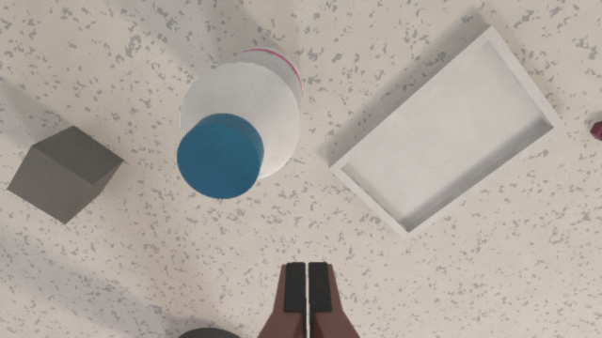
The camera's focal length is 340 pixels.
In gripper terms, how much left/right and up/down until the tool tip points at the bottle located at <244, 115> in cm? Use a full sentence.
Centering the claw on the bottle located at <244, 115> means moving it 2 cm to the left and 7 cm up.

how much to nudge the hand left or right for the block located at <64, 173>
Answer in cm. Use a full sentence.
For the fingers to line up with the block located at <64, 173>, the hand should shift 16 cm to the left.

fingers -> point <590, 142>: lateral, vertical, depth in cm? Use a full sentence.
To land the fingertips on point <590, 142>, translate the gripper 22 cm to the right, 2 cm up and 13 cm forward.

